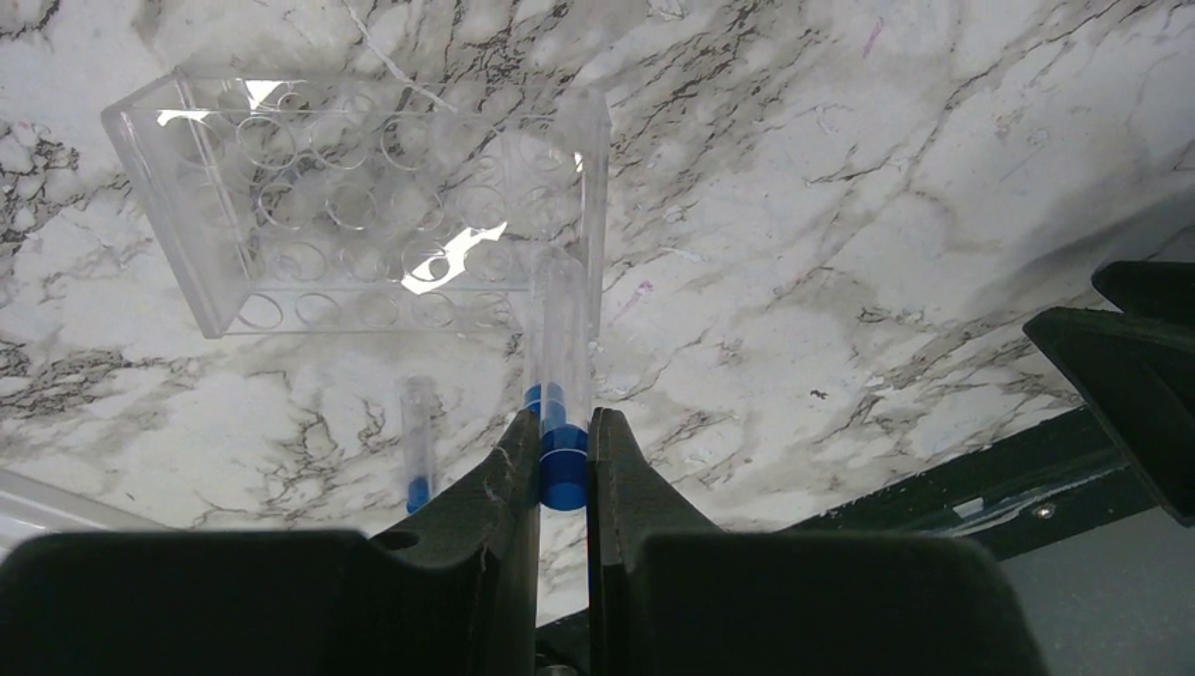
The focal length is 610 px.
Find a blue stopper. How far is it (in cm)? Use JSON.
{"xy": [565, 442], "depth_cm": 12.8}
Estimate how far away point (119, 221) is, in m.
0.211
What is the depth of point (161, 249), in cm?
21.8
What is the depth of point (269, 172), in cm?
20.3
